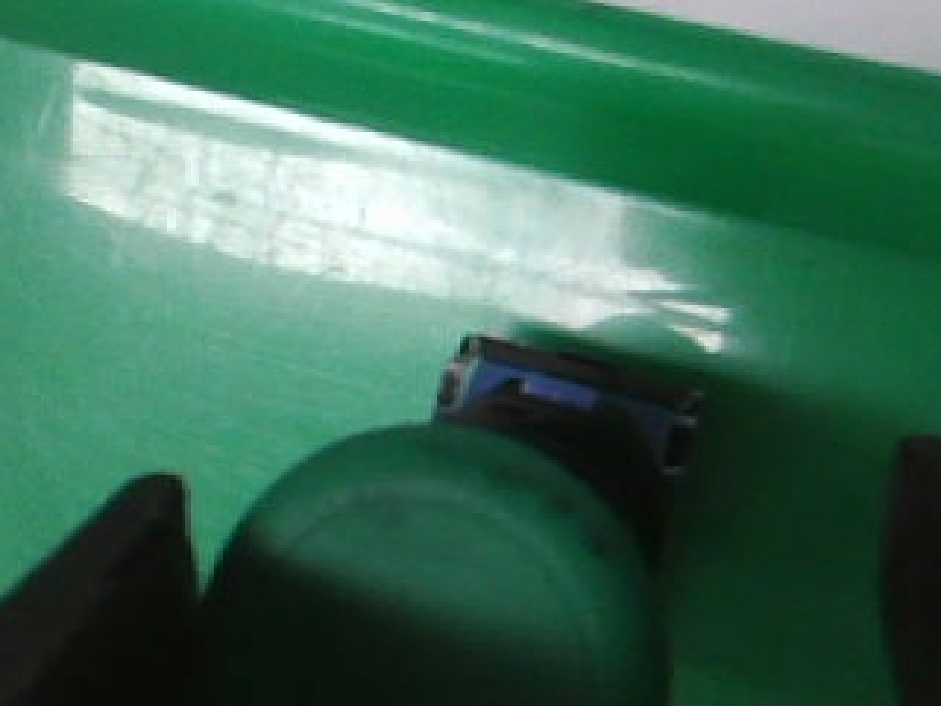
> Is the green tray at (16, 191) to your left, gripper-wise?
Yes
> What is the distance that the fingertips are from the green cap? (in centimetres) Just the number.
1.3
> How far forward until the jaws are level with the green tray? (in centimetres) Just the number.
9.1
